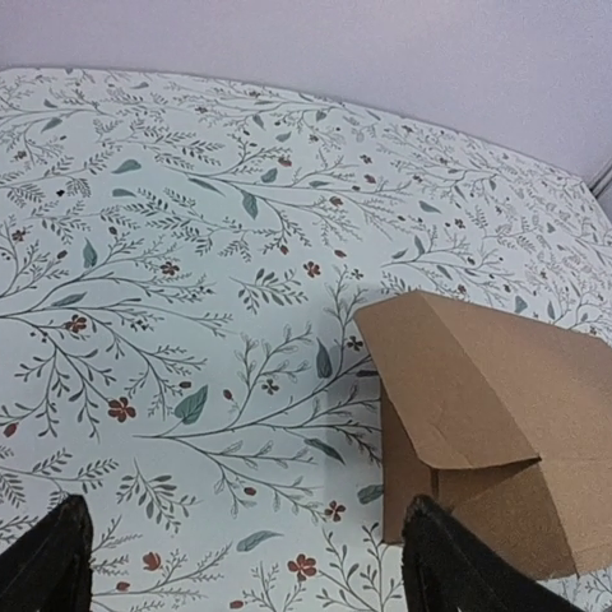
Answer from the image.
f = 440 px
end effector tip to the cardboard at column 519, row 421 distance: 166 mm
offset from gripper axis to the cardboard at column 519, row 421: right 137 mm; down 47 mm
